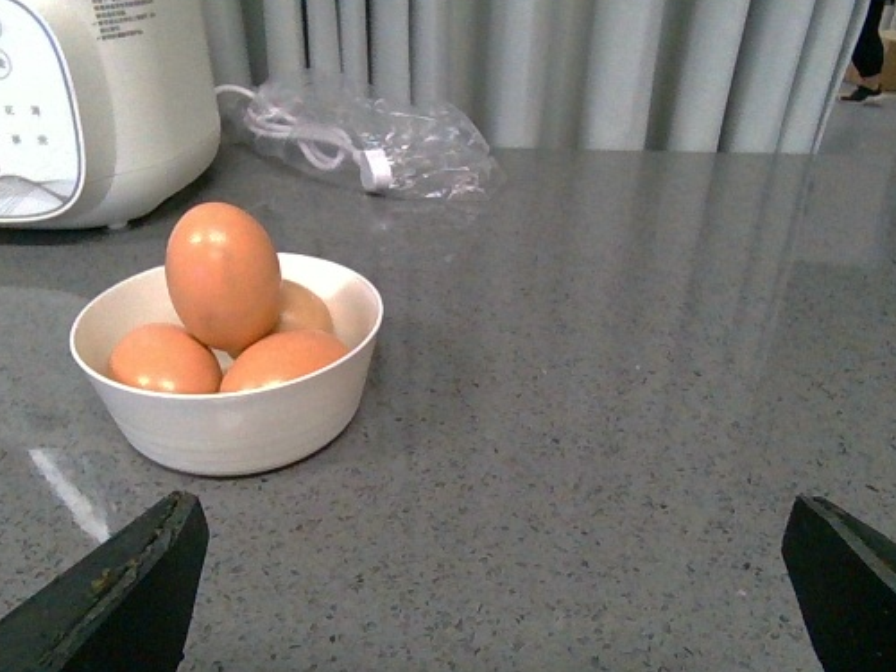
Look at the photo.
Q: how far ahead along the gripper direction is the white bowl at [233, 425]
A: Around 120mm to go.
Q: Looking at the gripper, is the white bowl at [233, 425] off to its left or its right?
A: I'd say left.
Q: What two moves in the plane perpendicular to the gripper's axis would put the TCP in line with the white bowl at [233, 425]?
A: Move the gripper 72mm to the left and 71mm down.
